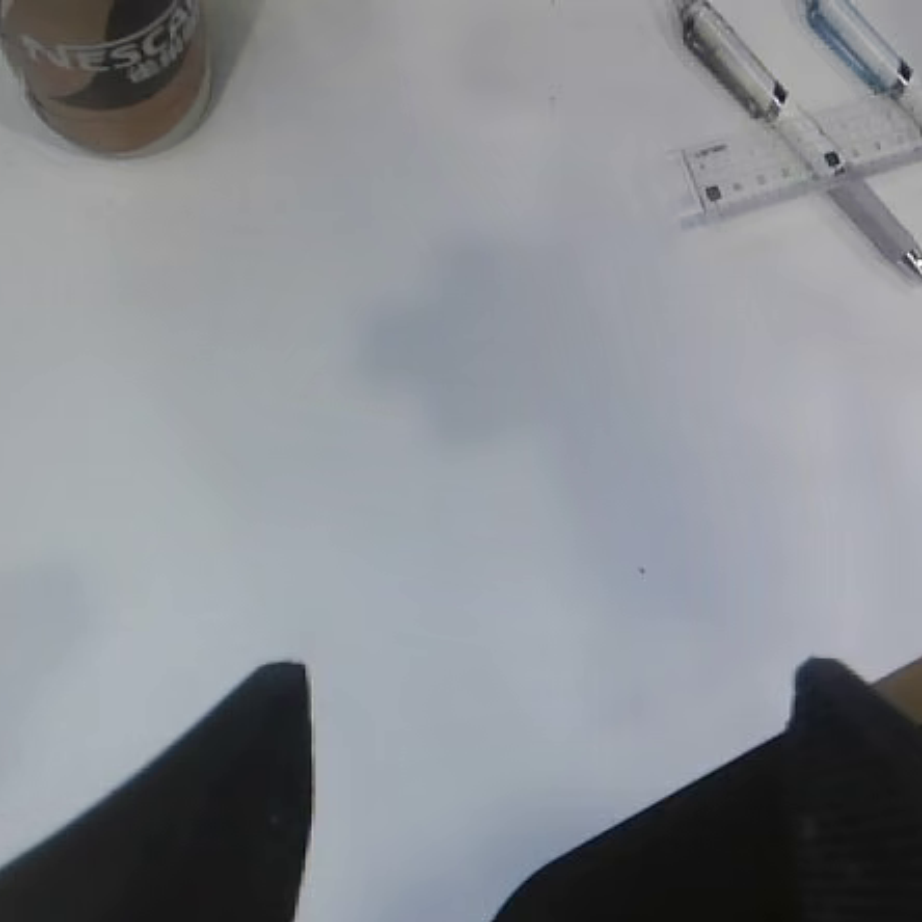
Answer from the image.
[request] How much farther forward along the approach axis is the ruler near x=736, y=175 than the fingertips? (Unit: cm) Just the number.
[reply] 28.7
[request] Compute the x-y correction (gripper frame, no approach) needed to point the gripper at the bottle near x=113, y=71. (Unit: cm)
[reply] left 11.8 and up 7.2
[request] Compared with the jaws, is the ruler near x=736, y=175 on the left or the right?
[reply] right
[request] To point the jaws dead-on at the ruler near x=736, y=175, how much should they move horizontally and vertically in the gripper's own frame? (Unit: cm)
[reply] right 7.1 and up 3.7
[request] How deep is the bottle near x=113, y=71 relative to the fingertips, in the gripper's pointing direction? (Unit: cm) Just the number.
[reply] 20.0
